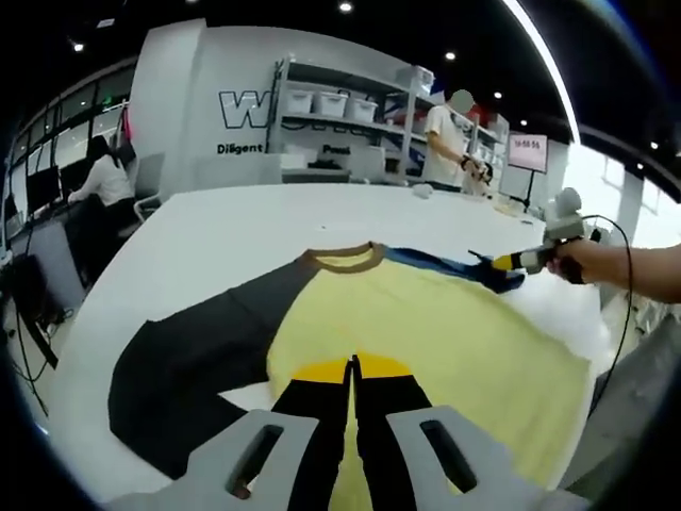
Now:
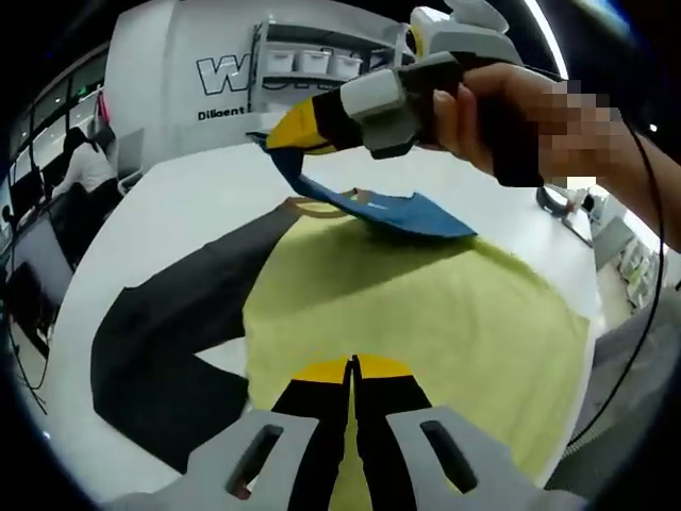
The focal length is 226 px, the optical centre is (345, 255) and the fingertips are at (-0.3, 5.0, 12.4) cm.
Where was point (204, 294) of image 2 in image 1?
[227, 338]
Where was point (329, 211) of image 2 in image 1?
[346, 265]
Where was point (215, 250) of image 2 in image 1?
[237, 296]
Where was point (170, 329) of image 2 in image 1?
[194, 367]
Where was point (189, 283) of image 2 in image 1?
[212, 326]
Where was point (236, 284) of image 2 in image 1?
[259, 332]
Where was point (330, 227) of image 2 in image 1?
[347, 280]
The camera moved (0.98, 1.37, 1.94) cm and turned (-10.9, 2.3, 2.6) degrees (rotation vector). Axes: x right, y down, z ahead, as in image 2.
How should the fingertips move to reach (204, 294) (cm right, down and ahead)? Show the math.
Same point in image 1: (227, 338)
Lens distortion: too large to triangulate
Estimated depth ≈ 17.5 cm
Right of the camera ≈ -12.8 cm
Down from the camera ≈ 3.5 cm
Offset = (right, down, depth) - fingertips = (-12.8, 3.5, 17.5) - (-0.3, 5.0, 12.4) = (-12.5, -1.5, 5.1) cm
Is that point where the fingertips would close? no
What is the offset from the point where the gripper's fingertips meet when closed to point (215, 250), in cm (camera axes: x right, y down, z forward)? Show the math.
Same point in image 1: (237, 296)
Lens distortion: too large to triangulate
Estimated depth ≈ 23.0 cm
Right of the camera ≈ -15.0 cm
Down from the camera ≈ -0.6 cm
Offset = (right, down, depth) - fingertips = (-15.0, -0.6, 23.0) - (-0.3, 5.0, 12.4) = (-14.7, -5.6, 10.6) cm
Is that point where the fingertips would close? no
